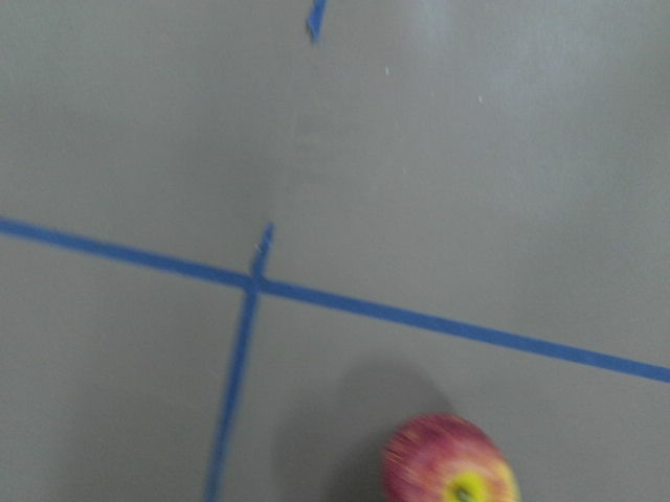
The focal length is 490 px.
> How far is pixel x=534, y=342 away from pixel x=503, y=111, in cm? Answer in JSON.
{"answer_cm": 16}
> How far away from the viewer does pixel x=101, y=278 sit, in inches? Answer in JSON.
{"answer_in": 12}
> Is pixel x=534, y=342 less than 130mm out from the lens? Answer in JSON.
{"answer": false}
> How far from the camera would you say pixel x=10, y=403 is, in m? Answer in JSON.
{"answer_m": 0.30}
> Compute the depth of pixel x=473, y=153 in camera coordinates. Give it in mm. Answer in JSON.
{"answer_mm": 339}
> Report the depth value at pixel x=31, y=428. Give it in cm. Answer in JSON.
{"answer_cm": 30}
